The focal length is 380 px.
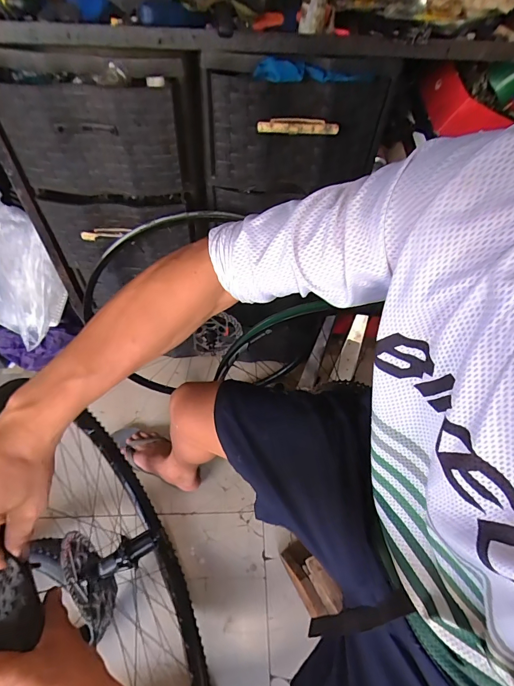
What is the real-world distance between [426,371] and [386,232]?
0.116 metres

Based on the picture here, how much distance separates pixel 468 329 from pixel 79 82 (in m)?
0.696

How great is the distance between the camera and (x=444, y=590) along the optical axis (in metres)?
0.366

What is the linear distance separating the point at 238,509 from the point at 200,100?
3.042 ft

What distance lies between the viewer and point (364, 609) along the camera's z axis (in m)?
0.452

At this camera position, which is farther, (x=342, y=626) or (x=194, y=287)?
(x=342, y=626)

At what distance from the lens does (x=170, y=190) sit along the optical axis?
0.759m

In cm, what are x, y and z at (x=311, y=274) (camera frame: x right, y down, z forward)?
(4.6, -5.8, 32.0)

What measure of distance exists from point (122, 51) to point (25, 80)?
19.5 cm

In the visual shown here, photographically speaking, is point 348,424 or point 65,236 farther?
point 65,236

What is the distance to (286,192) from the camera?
0.756 metres

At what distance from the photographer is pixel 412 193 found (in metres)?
0.258

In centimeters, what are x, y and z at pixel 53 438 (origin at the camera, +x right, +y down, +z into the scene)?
(-18.2, 8.6, 33.9)

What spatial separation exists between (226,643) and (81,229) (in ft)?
3.089

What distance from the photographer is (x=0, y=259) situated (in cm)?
94.1

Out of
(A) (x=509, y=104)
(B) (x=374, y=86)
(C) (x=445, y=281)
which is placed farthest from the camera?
(A) (x=509, y=104)

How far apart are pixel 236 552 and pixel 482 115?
111.2 centimetres

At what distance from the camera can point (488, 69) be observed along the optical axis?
2.601ft

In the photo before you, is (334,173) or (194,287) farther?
(334,173)

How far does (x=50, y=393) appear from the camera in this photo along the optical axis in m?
0.340

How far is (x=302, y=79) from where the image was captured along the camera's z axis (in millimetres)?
605

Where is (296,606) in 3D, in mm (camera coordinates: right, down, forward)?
(88, 596, 859)

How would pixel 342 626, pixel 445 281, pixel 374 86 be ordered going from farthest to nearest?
pixel 374 86
pixel 342 626
pixel 445 281
